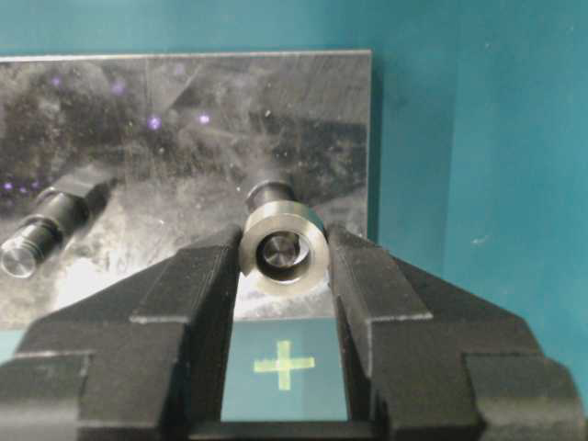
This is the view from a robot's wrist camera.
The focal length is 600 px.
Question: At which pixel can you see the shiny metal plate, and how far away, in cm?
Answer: x=139, y=102, 20 centimetres

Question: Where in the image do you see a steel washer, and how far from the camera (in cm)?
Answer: x=284, y=249, 16 centimetres

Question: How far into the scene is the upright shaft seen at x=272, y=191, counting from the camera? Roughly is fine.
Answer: approx. 20 centimetres

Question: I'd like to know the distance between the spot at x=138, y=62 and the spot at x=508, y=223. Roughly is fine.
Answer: approx. 16 centimetres

